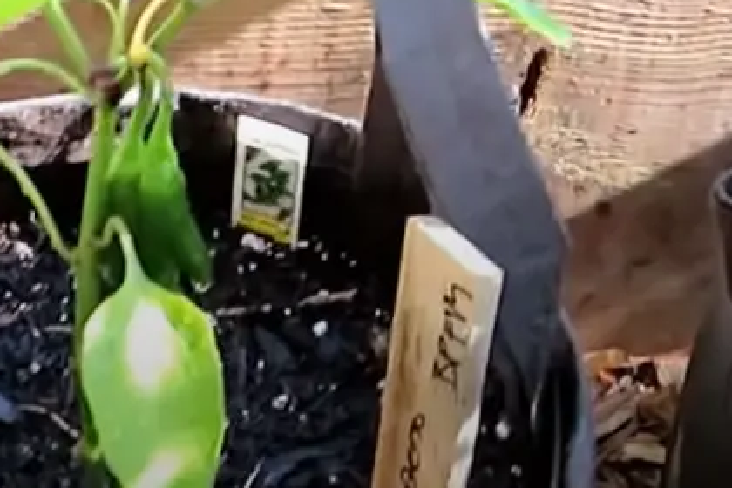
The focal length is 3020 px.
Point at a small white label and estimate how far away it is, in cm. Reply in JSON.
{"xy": [269, 178], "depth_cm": 132.0}
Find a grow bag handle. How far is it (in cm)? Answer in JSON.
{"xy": [464, 154], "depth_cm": 121.5}
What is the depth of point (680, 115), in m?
1.64
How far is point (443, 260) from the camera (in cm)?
110.8
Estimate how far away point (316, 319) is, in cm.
131.8
